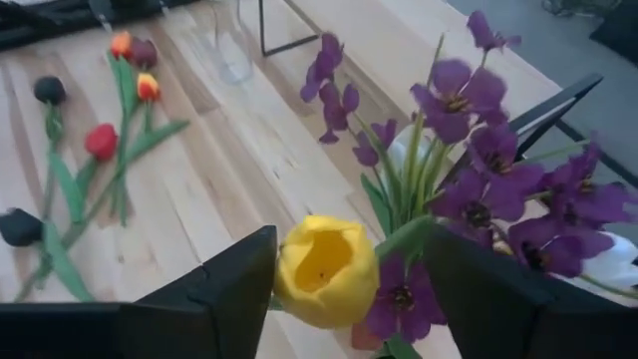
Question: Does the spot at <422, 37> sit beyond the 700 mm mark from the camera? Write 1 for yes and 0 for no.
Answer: 0

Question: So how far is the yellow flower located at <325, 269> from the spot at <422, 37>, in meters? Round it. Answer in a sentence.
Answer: The actual distance between the yellow flower located at <325, 269> and the spot at <422, 37> is close to 0.39 m.

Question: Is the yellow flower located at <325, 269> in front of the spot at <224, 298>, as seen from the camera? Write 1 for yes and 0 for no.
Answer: 0

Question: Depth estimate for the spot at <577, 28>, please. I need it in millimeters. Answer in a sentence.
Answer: The z-distance from the camera to the spot at <577, 28> is 2253 mm.

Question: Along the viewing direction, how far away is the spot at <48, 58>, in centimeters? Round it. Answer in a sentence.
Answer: The spot at <48, 58> lies at roughly 54 cm from the camera.

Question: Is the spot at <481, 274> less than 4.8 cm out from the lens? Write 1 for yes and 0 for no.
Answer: 0

